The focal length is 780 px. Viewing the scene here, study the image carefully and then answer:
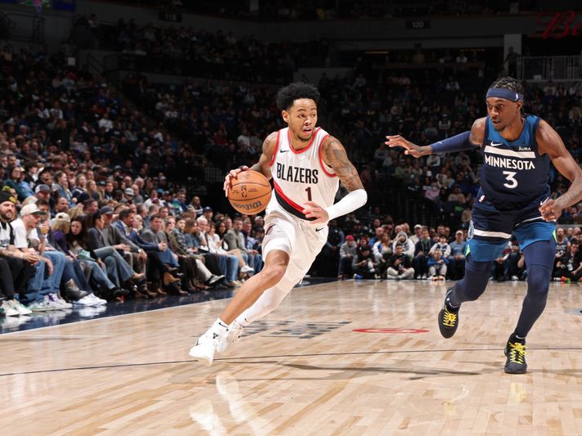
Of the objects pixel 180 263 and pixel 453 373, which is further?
pixel 180 263

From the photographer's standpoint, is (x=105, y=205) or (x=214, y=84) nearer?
(x=105, y=205)

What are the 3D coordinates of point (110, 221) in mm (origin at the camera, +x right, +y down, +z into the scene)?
(-2680, 49, 11573)

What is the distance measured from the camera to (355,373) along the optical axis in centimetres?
507

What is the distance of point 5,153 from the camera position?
45.9ft

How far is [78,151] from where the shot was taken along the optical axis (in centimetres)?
1879

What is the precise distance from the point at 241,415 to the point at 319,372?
4.53ft

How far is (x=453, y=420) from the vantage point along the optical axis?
369 cm

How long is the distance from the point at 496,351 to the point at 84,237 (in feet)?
22.1

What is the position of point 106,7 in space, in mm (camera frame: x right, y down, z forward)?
(-6567, -7468, 27735)

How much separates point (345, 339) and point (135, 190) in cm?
919

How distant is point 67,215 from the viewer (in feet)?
36.4

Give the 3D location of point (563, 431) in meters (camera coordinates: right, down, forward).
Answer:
(1.21, 0.95, 3.48)

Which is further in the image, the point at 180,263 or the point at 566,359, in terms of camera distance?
the point at 180,263

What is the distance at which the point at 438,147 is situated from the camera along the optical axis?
230 inches

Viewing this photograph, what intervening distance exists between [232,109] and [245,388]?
22.1 meters

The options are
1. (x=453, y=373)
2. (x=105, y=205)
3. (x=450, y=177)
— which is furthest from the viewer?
(x=450, y=177)

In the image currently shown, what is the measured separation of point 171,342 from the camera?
264 inches

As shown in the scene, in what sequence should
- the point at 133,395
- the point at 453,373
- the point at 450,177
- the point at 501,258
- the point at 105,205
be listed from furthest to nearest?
the point at 450,177 → the point at 501,258 → the point at 105,205 → the point at 453,373 → the point at 133,395

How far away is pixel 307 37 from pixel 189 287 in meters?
20.0

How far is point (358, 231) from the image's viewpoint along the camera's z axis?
20.3m

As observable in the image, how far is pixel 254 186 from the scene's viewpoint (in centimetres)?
546

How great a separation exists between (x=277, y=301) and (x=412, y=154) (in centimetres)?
159
